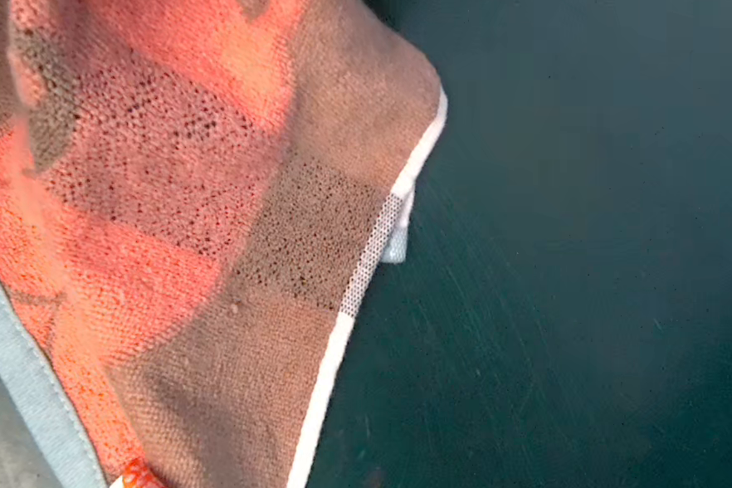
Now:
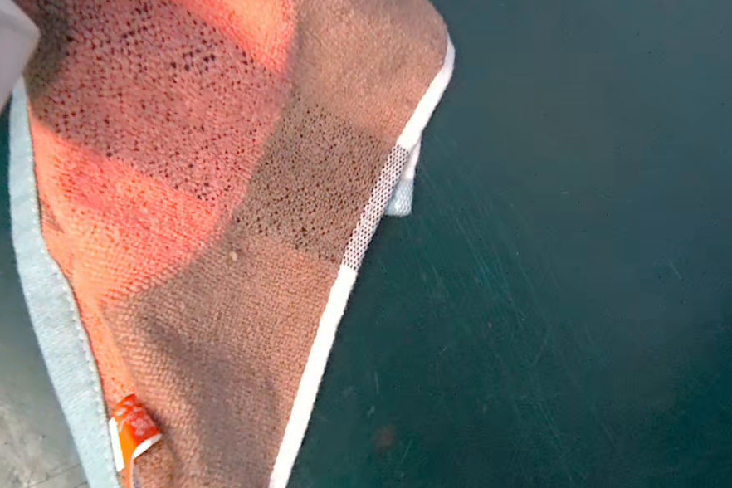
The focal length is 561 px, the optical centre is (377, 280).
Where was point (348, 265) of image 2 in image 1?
[345, 313]
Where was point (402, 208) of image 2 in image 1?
[397, 256]
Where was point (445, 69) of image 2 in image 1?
[438, 119]
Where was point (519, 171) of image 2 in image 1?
[509, 222]
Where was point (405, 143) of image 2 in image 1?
[399, 192]
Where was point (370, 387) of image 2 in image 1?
[361, 431]
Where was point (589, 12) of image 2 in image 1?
[579, 69]
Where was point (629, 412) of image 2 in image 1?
[609, 459]
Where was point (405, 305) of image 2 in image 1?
[396, 350]
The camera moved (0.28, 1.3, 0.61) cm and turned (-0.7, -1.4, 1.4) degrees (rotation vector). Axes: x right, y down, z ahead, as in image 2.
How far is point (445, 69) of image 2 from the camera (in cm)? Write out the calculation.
Same point in image 1: (438, 119)
Lens distortion: small, but non-square pixels can throw off triangulation
Depth ≈ 20.9 cm
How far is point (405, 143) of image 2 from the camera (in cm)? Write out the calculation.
Same point in image 1: (399, 192)
Lens distortion: small, but non-square pixels can throw off triangulation
Depth ≈ 20.4 cm
